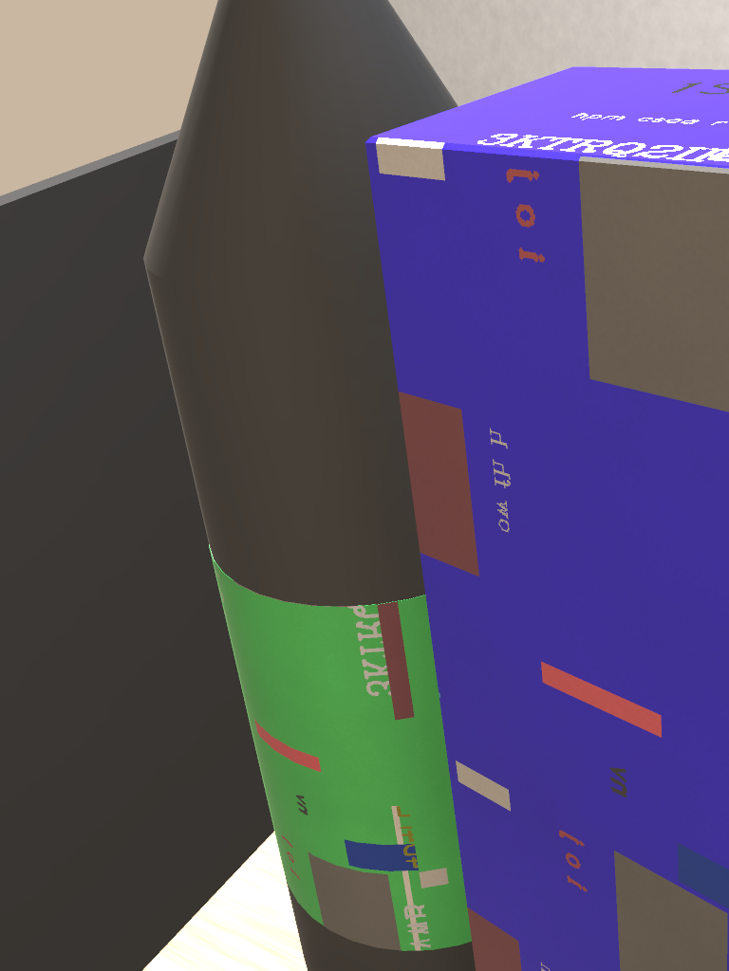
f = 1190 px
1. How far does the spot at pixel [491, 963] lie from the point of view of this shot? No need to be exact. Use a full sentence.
The spot at pixel [491, 963] appears at a camera distance of 28 cm.
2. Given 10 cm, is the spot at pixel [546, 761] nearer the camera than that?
nope
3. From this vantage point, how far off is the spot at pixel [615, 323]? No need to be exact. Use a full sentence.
The distance from the camera to the spot at pixel [615, 323] is 18 cm.
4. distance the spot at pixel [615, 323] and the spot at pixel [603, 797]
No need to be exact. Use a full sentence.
distance from the spot at pixel [615, 323] to the spot at pixel [603, 797] is roughly 10 cm
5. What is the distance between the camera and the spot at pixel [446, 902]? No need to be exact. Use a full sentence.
The camera is separated from the spot at pixel [446, 902] by 32 cm.
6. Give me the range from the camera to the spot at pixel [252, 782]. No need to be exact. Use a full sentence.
Looking through the camera, the spot at pixel [252, 782] is about 96 cm away.
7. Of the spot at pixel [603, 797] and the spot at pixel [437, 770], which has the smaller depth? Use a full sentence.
Of the two, the spot at pixel [603, 797] and the spot at pixel [437, 770], the one nearest the camera is the spot at pixel [603, 797].
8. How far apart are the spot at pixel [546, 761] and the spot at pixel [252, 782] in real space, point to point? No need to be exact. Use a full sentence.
The direct distance between the spot at pixel [546, 761] and the spot at pixel [252, 782] works out to 76 cm.
